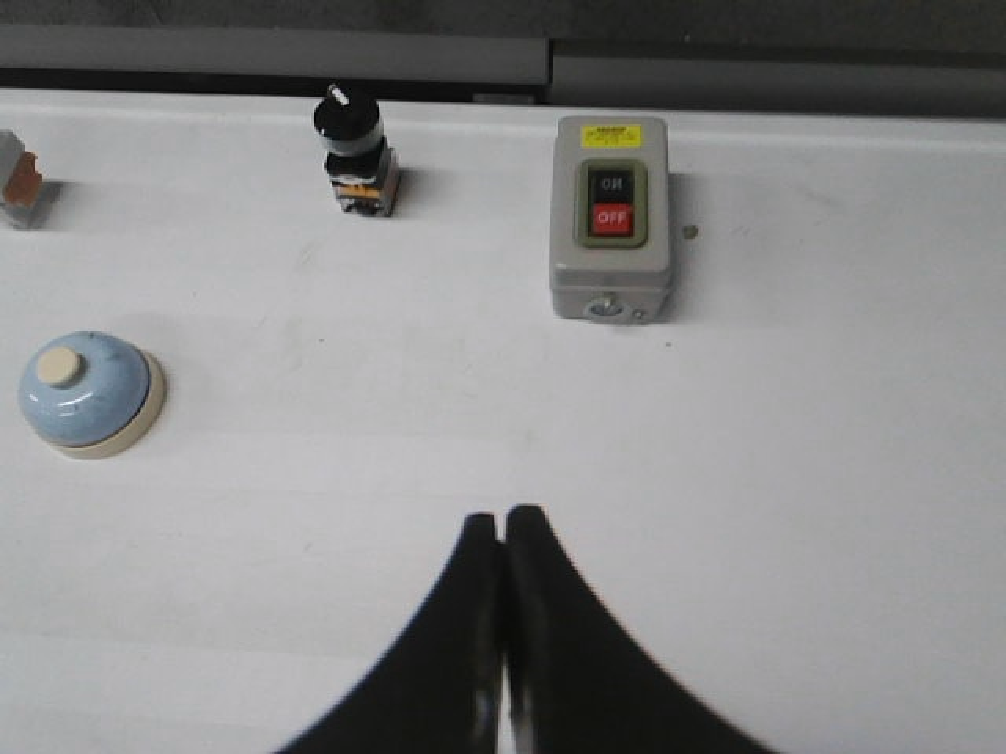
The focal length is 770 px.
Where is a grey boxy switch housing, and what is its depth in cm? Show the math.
Location: (609, 244)
Edges: (611, 117), (611, 322)
Size in pixels = 322 - 117 = 205 px
True size ~ 10.7 cm
Depth = focal length * true size / size in pixels = 770 * 10.7 / 205 = 40.2 cm
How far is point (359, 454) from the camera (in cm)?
38.0
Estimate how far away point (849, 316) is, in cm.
40.0
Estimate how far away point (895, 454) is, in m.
0.365
